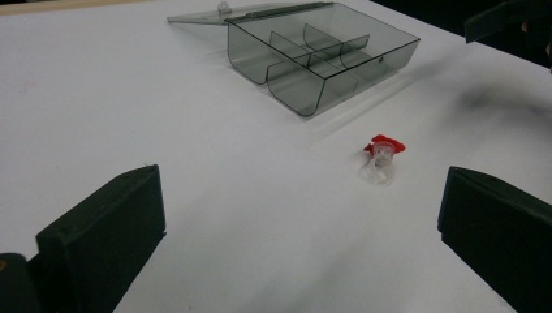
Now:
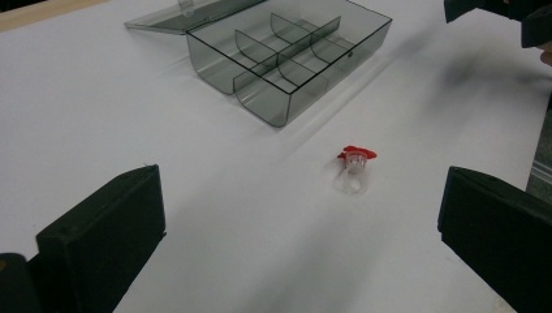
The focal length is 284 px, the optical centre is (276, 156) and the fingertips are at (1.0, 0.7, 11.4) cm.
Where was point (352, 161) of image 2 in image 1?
[380, 151]
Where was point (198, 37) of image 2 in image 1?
[239, 26]
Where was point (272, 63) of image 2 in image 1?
[304, 62]
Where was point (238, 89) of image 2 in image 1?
[271, 79]
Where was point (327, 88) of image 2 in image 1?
[355, 91]
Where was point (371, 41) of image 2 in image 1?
[400, 54]
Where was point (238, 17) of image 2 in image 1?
[276, 21]
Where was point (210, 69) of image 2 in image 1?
[244, 62]
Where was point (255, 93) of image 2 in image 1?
[287, 85]
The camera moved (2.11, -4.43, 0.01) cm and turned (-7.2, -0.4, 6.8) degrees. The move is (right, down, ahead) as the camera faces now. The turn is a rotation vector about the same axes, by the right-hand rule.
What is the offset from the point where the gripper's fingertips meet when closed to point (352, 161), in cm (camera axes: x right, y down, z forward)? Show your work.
Same point in image 1: (380, 151)
Lens distortion: small
Corrected for the turn = (380, 151) rotated by (7.2, 0.4, -6.8) degrees = (380, 102)
Shift in y = 102 − 161 = -59 px
Pixels from centre = 102 − 156 = -54 px
Depth = (focal length × move down − pixels from centre × move ahead) ÷ shift = (284 × (-4.43) − (-54) × 0.01) ÷ (-59) = (-1258.12 − (-0.54)) ÷ (-59) = -1257.58 ÷ (-59) = 21.3 cm
Right of the camera = (x − centre x) × depth ÷ focal length = (352 − 276) × 21.3 ÷ 284 = 5.7 cm
Down from the camera = (y − centre y) × depth ÷ focal length = (161 − 156) × 21.3 ÷ 284 = 0.4 cm
Offset = (right, down, depth) − fingertips = (5.7, 0.4, 21.3) − (1.0, 0.7, 11.4) = (4.7, -0.3, 9.9) cm
Between the fingers? no
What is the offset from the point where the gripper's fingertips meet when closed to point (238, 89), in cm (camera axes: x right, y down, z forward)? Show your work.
Same point in image 1: (271, 79)
Lens distortion: small
Corrected for the turn = (271, 79) rotated by (7.2, 0.4, -6.8) degrees = (261, 40)
Shift in y = 40 − 89 = -49 px
Pixels from centre = 40 − 156 = -116 px
Depth = (focal length × move down − pixels from centre × move ahead) ÷ shift = (284 × (-4.43) − (-116) × 0.01) ÷ (-49) = (-1258.12 − (-1.16)) ÷ (-49) = -1256.96 ÷ (-49) = 25.7 cm
Right of the camera = (x − centre x) × depth ÷ focal length = (238 − 276) × 25.7 ÷ 284 = -3.4 cm
Down from the camera = (y − centre y) × depth ÷ focal length = (89 − 156) × 25.7 ÷ 284 = -6.1 cm
Offset = (right, down, depth) − fingertips = (-3.4, -6.1, 25.7) − (1.0, 0.7, 11.4) = (-4.4, -6.8, 14.3) cm
Between the fingers? no
